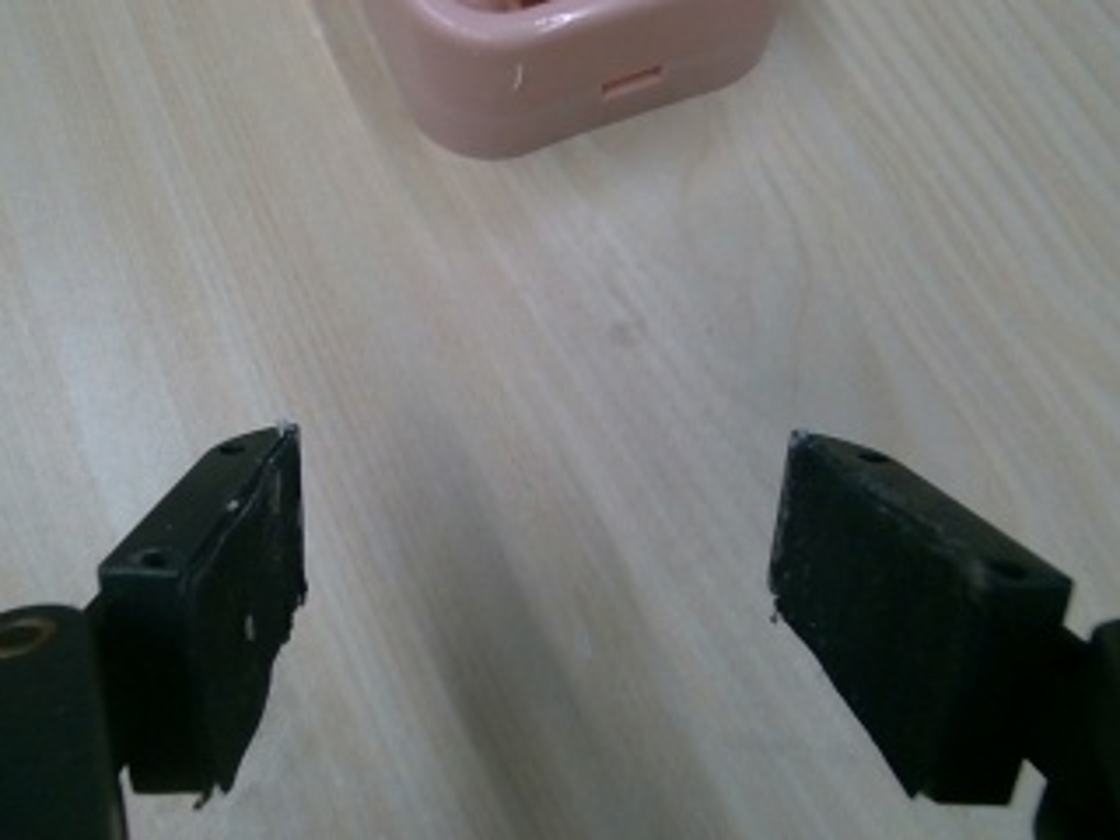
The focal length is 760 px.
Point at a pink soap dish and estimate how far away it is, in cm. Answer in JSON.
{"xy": [519, 71], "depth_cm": 14.4}
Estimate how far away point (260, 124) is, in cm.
17.0
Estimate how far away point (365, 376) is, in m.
0.15
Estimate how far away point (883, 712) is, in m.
0.08
